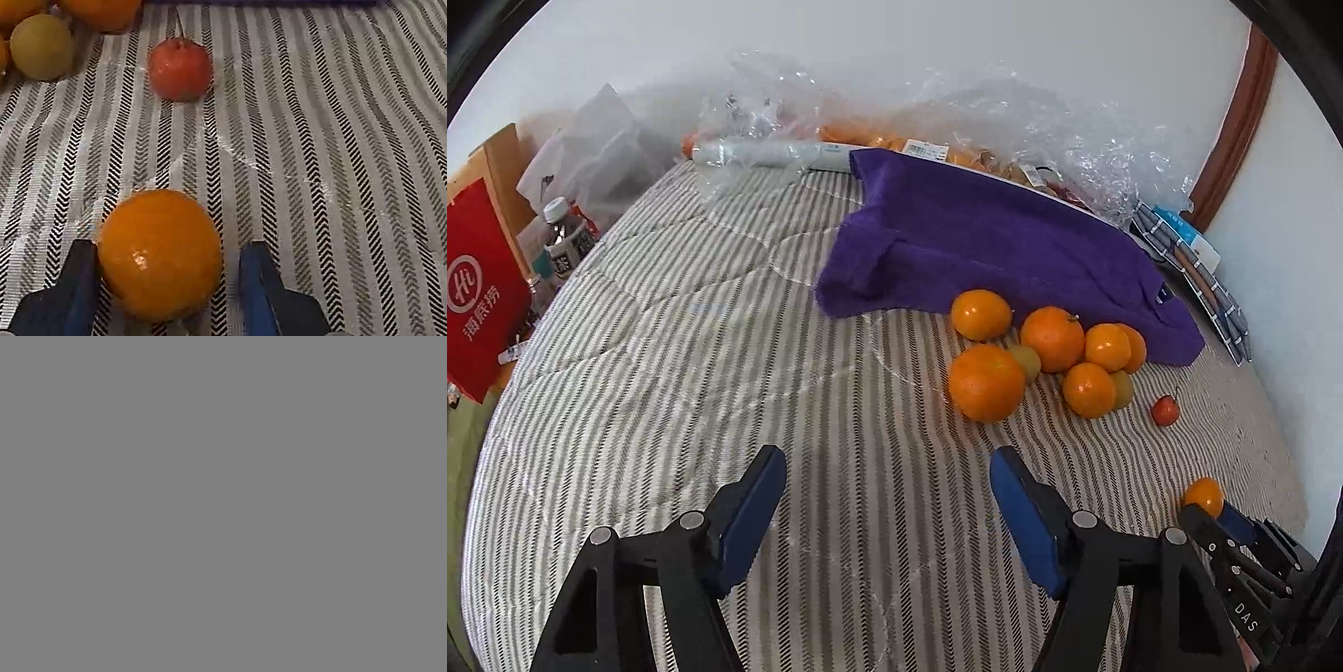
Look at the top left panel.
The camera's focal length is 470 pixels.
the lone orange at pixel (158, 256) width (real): 0.031 m
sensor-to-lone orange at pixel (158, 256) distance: 0.110 m
